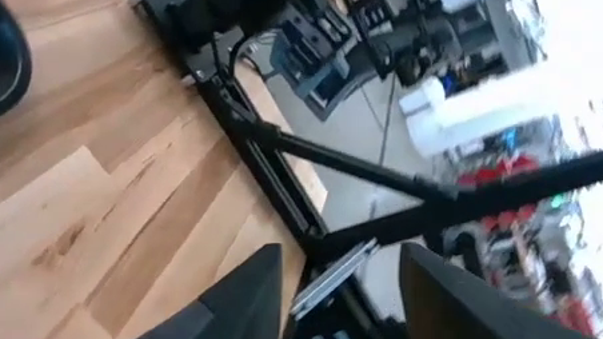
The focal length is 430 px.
### What's the z-distance of the spot at pixel 227,106 from the camera?
A) 571mm B) 911mm
A

### Estimate the camera's range to the spot at pixel 36,168.
A) 336mm B) 480mm
A

### How much more distant than the spot at pixel 156,171 is the spot at pixel 380,126?
A) 8548mm B) 4030mm
B

### Depth check: is the spot at pixel 314,230 in front of the spot at pixel 503,212 from the camera's point of view?
A) No B) Yes
A

### Depth of the spot at pixel 356,267 from the viewer?
A) 893mm B) 636mm
B

